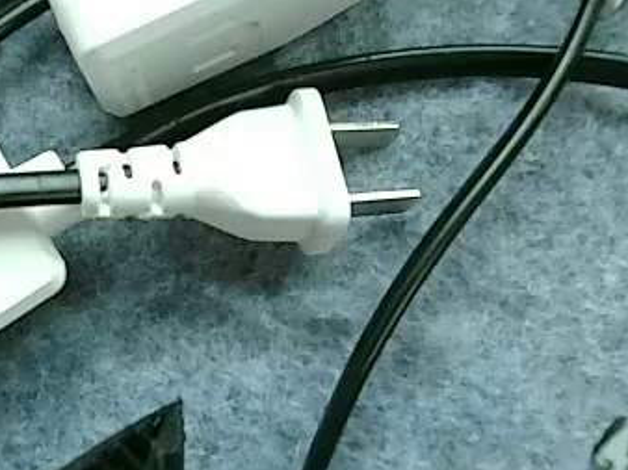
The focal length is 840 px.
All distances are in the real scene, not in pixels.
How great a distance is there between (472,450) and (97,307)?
60 mm

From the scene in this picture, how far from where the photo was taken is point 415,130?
13.0 cm

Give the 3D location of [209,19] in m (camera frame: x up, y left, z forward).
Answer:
(0.029, 0.014, 0.117)

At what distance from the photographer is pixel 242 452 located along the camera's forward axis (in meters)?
0.122

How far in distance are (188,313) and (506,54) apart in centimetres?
6.1

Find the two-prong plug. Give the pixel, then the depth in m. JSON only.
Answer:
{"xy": [248, 181], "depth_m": 0.116}

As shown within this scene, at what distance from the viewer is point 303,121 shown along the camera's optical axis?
12.1 centimetres

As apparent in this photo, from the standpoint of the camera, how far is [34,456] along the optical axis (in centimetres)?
12.0

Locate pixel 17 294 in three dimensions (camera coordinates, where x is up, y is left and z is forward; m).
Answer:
(-0.008, 0.042, 0.114)

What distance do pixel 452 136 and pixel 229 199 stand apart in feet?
0.121

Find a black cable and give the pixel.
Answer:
(361, 365)

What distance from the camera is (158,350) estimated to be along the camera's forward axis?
123mm

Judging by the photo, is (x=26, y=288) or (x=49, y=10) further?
(x=49, y=10)

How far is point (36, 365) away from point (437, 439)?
61 millimetres

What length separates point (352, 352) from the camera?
12.5cm

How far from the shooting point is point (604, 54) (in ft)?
0.433

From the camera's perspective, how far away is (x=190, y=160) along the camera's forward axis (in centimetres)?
11.5
